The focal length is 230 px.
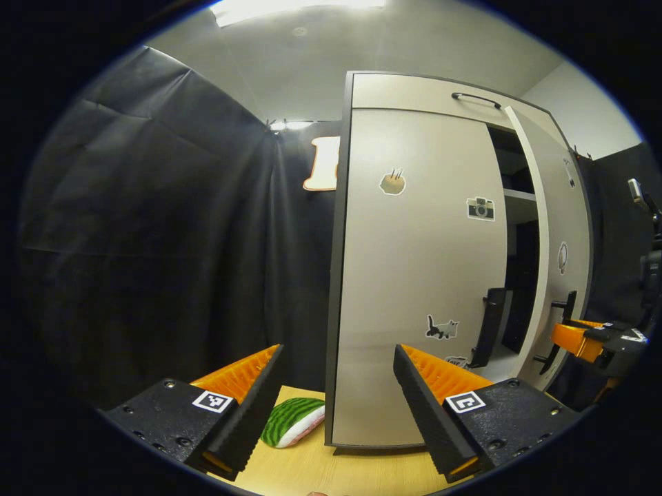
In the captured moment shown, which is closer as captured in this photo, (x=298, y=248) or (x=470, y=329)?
(x=470, y=329)

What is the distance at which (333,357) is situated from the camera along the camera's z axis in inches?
11.80

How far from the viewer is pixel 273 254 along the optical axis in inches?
34.67

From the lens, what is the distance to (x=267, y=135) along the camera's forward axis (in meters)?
0.880

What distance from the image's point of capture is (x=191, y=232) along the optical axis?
1.751 feet

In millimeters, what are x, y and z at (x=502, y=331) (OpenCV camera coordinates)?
(520, 289, 477)

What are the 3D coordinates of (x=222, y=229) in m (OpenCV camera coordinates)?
(-0.357, -0.069, 0.661)

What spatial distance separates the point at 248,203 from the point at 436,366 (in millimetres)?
835

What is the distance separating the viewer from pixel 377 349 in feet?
0.950

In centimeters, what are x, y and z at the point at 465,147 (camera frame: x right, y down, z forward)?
(22.0, -19.1, 28.0)

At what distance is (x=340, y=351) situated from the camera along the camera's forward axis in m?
0.299

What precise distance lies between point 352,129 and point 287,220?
2.011 feet

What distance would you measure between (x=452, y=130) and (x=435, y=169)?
0.105 meters

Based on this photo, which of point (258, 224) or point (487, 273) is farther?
point (258, 224)

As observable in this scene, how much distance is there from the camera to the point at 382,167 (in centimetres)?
30.4

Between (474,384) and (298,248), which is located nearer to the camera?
(474,384)

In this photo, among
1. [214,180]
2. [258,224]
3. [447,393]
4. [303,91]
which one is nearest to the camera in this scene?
[447,393]

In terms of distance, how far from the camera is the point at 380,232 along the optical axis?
0.299 meters

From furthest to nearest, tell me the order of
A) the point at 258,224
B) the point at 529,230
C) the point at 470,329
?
the point at 258,224 > the point at 529,230 > the point at 470,329

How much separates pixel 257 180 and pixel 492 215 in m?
0.834

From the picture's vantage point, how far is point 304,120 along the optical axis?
0.931 meters

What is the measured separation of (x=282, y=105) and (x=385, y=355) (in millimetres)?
1335

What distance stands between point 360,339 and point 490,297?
197 mm
